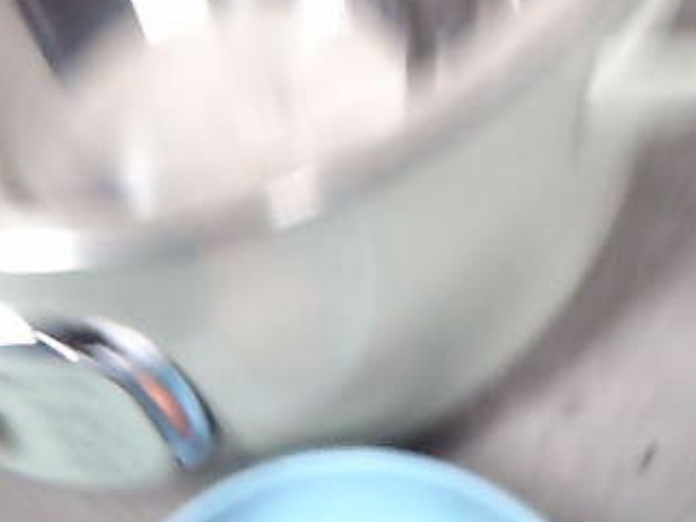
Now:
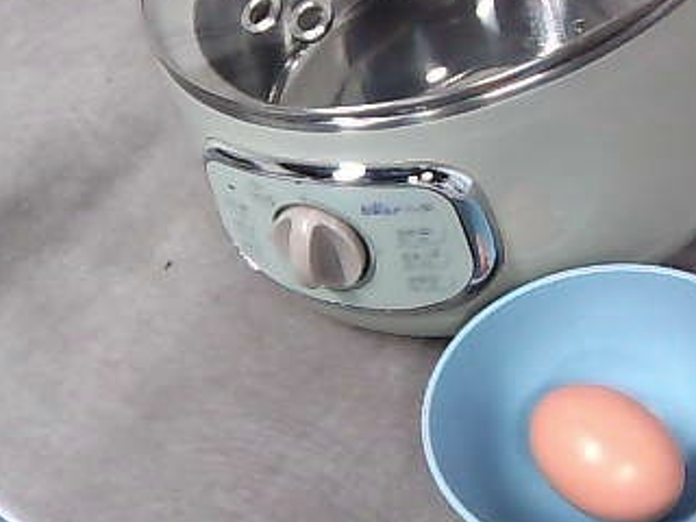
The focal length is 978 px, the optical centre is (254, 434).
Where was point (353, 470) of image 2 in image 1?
out of view
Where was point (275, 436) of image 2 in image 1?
out of view
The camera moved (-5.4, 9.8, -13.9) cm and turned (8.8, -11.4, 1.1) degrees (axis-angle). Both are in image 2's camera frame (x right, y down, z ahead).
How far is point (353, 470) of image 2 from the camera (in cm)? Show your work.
Match in image 1: out of view, so can't triangulate
Estimated depth ≈ 41.3 cm
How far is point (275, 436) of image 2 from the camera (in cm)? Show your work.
Match in image 1: out of view, so can't triangulate
Estimated depth ≈ 43.6 cm
